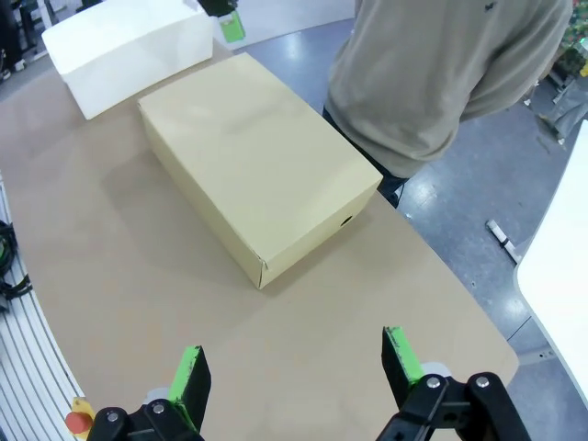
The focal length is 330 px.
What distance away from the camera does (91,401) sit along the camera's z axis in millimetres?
390

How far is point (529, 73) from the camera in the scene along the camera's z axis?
369mm

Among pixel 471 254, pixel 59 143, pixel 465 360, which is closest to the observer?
pixel 465 360

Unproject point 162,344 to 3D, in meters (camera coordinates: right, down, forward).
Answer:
(-0.175, 0.158, 0.431)

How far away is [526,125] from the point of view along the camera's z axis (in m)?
1.730

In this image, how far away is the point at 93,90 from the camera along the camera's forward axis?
50.5 cm

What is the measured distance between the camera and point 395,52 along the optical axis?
46.2cm

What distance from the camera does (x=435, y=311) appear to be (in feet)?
1.465

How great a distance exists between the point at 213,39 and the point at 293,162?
0.445 metres

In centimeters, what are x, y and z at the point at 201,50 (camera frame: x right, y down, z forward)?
(-17.0, -36.2, 59.1)

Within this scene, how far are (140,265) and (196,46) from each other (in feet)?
1.408

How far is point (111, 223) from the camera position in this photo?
500 mm

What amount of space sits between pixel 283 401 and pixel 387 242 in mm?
273

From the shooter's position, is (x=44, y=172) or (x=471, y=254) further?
(x=471, y=254)

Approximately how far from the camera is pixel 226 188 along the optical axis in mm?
396

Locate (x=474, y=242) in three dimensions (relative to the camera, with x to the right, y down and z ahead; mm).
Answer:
(897, 51, 1435)

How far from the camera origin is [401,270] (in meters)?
0.471

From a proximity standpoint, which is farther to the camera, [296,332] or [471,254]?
[471,254]

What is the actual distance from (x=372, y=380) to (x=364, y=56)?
1.687 ft

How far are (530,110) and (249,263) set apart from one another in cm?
238.3

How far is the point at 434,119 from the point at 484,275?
116.9 cm

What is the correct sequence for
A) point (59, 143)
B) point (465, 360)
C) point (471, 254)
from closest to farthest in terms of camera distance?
point (465, 360), point (59, 143), point (471, 254)
